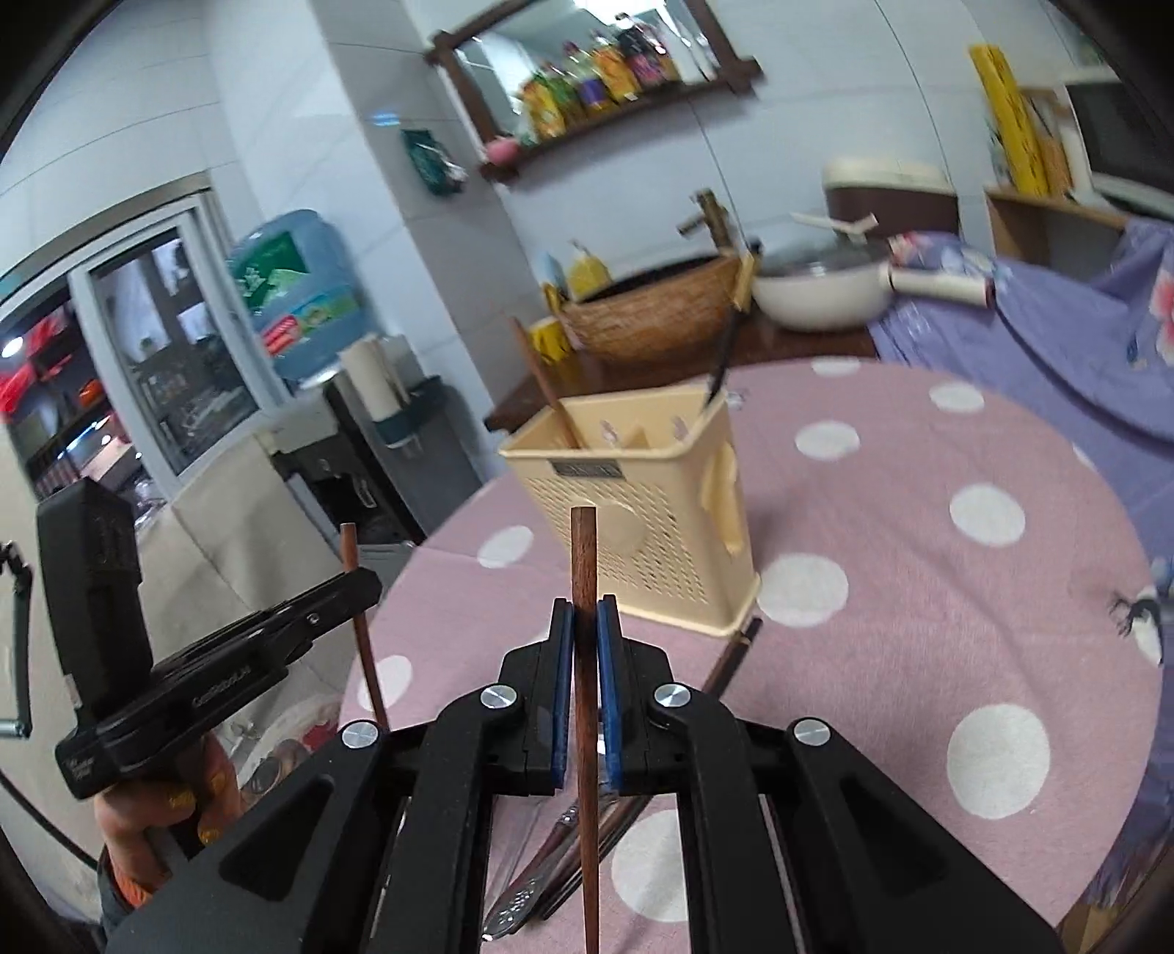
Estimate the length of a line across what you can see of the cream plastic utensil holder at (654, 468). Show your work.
Real size ≈ 17.0 cm
Edges: (607, 395), (648, 618)
Apparent size = sqrt((648 - 607)^2 + (618 - 395)^2) = 227 px
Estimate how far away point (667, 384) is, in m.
0.754
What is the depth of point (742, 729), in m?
0.067
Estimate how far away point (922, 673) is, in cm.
19.9
